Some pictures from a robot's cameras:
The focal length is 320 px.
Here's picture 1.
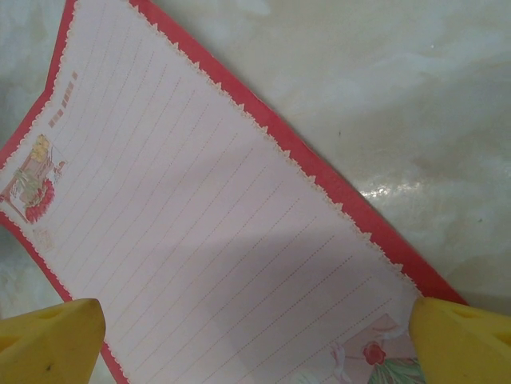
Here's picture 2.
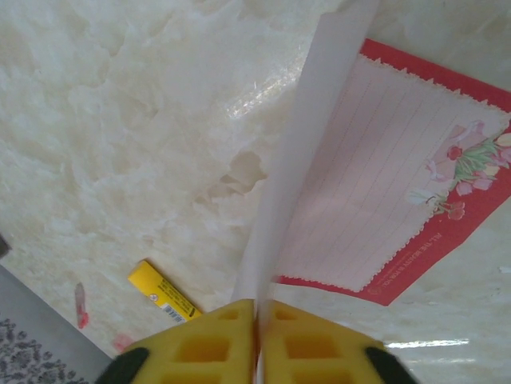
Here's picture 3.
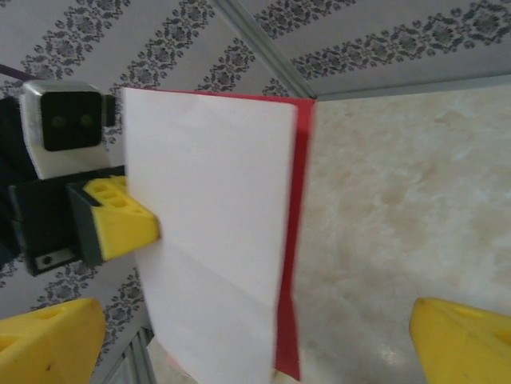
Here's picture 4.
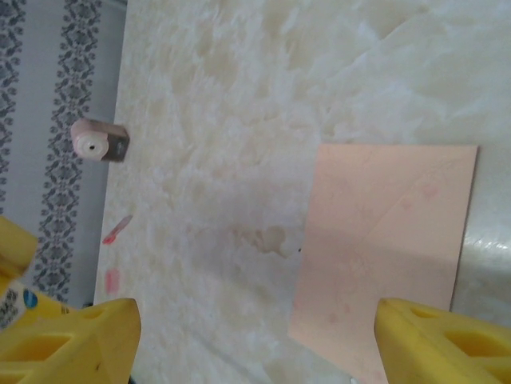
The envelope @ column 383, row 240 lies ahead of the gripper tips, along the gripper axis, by 10.5 cm.
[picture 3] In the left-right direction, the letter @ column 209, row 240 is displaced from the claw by 2.3 cm to the left.
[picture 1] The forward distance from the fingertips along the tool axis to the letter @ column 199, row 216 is 5.5 cm.
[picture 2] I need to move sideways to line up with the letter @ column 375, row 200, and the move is 7.3 cm to the right.
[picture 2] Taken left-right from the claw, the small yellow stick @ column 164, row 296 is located 9.6 cm to the left.
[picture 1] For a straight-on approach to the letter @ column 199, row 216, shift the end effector 2.6 cm to the left and 0.2 cm up.
